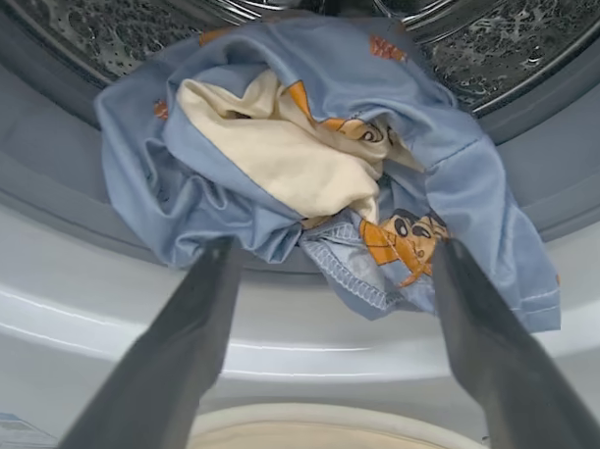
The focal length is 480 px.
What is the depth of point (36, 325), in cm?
24.2
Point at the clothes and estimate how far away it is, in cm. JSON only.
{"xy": [317, 149], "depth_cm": 19.3}
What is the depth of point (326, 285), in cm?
24.4
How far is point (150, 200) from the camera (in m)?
0.19
